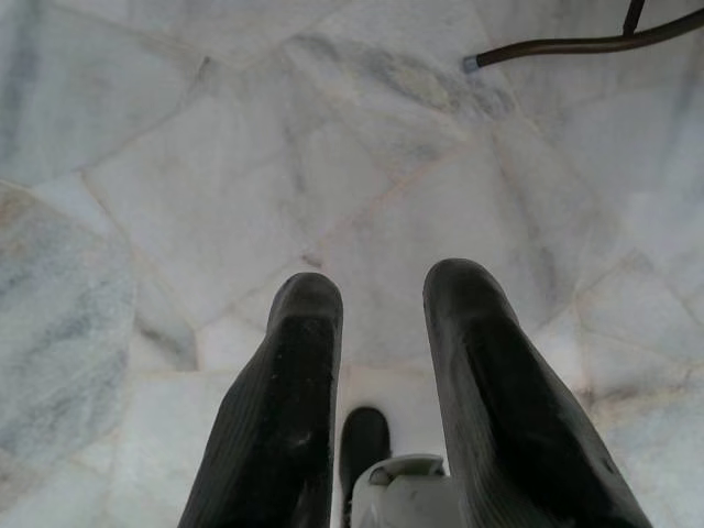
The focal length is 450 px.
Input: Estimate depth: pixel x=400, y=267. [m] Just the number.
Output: 0.669
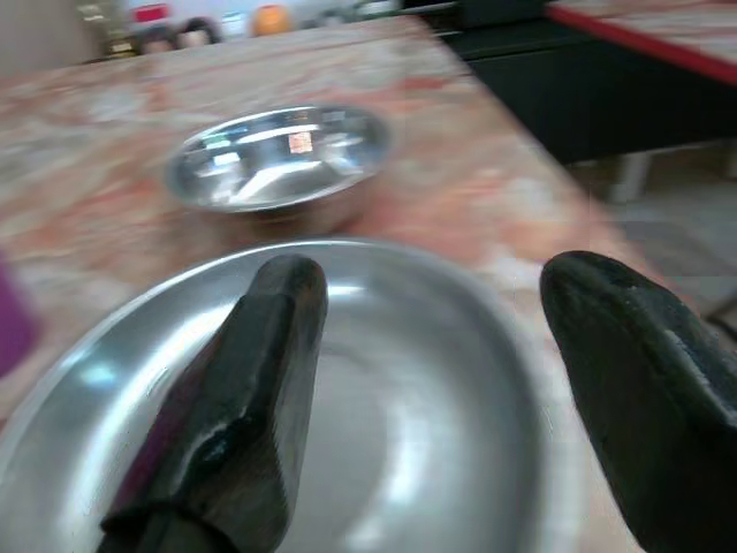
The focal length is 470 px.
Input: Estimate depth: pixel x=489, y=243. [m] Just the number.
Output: 0.260
